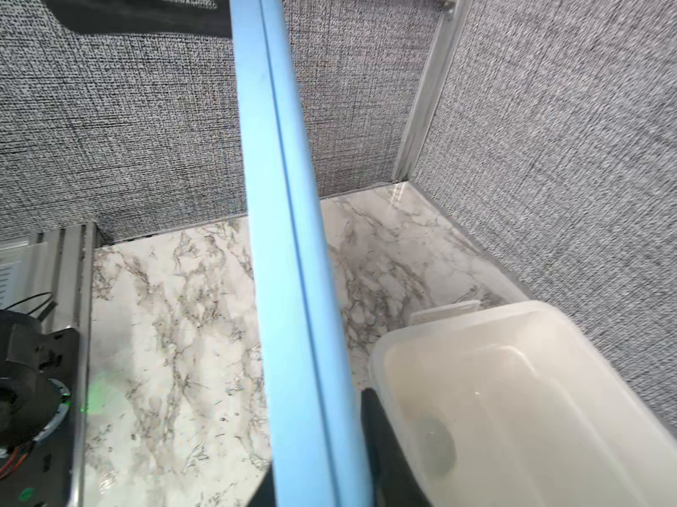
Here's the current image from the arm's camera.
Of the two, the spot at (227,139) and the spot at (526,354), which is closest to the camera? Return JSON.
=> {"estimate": "spot at (526,354)"}
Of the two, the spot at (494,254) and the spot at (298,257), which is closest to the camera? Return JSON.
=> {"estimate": "spot at (298,257)"}
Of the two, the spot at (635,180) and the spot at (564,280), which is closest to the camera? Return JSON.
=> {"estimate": "spot at (635,180)"}
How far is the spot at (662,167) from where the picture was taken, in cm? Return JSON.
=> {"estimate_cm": 40.0}
